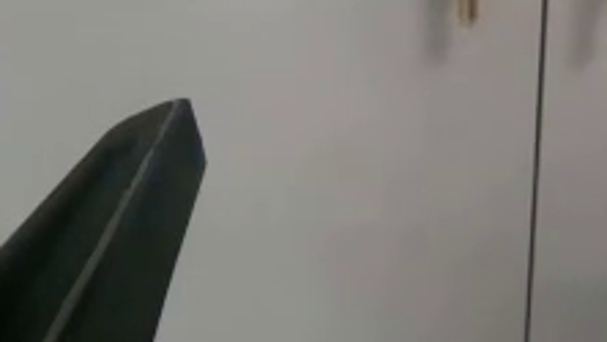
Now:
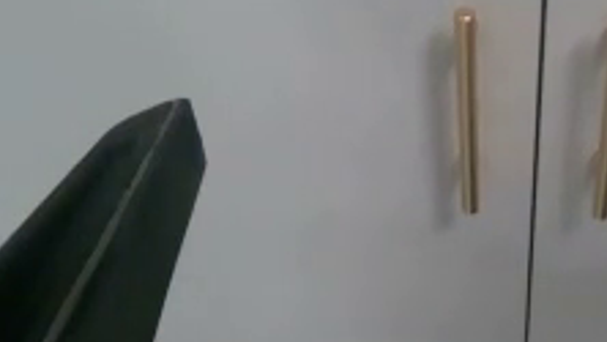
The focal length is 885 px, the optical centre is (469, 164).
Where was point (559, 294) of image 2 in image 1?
[573, 150]
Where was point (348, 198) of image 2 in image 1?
[325, 19]
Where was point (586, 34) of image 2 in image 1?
out of view
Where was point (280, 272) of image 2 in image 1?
[248, 125]
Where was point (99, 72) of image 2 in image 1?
out of view
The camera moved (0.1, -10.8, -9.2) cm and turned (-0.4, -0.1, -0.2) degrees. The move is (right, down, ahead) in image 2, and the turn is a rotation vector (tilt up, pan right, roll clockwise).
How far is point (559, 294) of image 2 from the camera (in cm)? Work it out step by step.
Match in image 1: (573, 150)
Lens distortion: small
Corrected for the turn = (573, 150) rotated by (0.4, 0.1, 0.2) degrees = (575, 144)
Parallax in y = 144 - 294 = -150 px
Pixels from centre = 144 - 164 = -20 px
Depth = (focal length * move down - pixels from centre * move ahead) / parallax = (885 * (-10.8) - (-20) * (-9.2)) / (-150) = (-9558 - 184) / (-150) = -9742 / (-150) = 64.9 cm
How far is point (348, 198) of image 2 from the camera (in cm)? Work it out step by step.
Match in image 1: (325, 19)
Lens distortion: small
Corrected for the turn = (325, 19) rotated by (0.4, 0.1, 0.2) degrees = (327, 12)
Parallax in y = 12 - 198 = -186 px
Pixels from centre = 12 - 164 = -152 px
Depth = (focal length * move down - pixels from centre * move ahead) / parallax = (885 * (-10.8) - (-152) * (-9.2)) / (-186) = (-9558 - 1398.4) / (-186) = -10956.4 / (-186) = 58.9 cm
